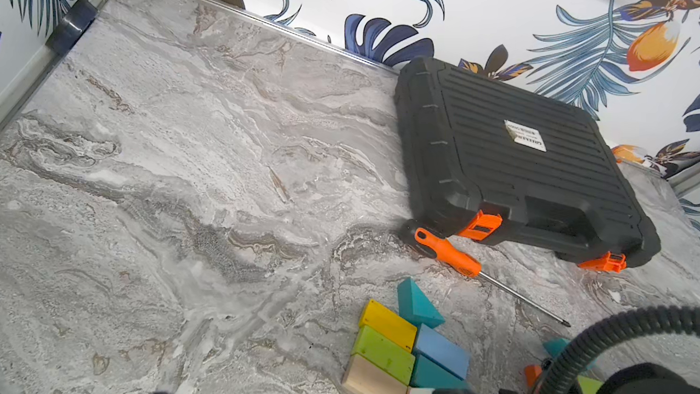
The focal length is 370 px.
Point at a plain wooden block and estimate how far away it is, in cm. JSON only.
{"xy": [365, 379], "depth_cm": 35.2}
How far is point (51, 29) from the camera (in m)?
0.504
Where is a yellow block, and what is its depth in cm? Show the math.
Position in the image: (379, 317)
Edge pixels: (363, 311), (415, 337)
Size in pixels = √((415 - 363)² + (337 - 311)²) = 58 px
Physical size ≈ 6.3 cm
Depth = focal length × physical size / size in pixels = 370 × 6.3 / 58 = 40.2 cm
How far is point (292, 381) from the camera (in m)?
0.345
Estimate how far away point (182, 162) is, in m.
0.430
